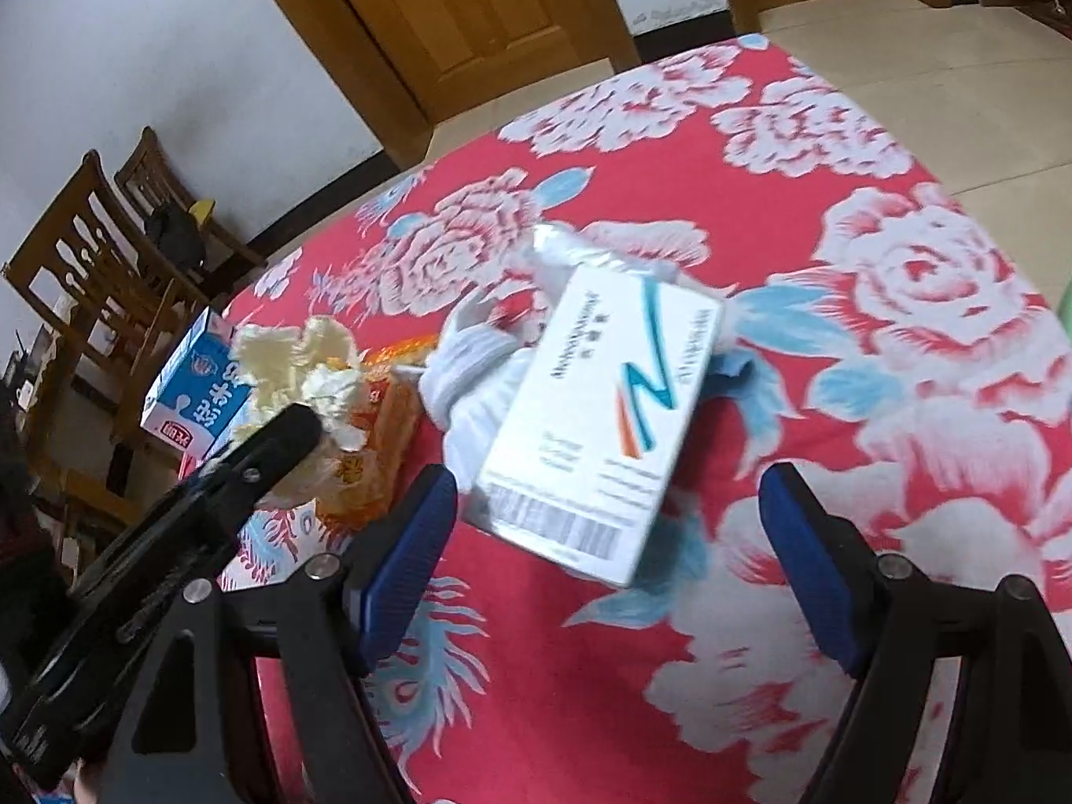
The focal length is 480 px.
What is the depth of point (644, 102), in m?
0.30
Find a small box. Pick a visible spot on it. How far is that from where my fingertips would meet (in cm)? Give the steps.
Where the fingertips would meet: at (609, 476), depth ≈ 12.9 cm
Small box: at (580, 465), depth ≈ 12.5 cm
Forward = object depth - fingertip depth = 12.5 - 12.9 = -0.4 cm
Right of the fingertips ≈ -0.8 cm
Down from the fingertips ≈ -0.4 cm
Distance = √(forward² + right² + down²) = √((-0.4)² + (-0.8)² + (-0.4)²) = 1.0 cm
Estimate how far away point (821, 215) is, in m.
0.20
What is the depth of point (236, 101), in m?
1.26
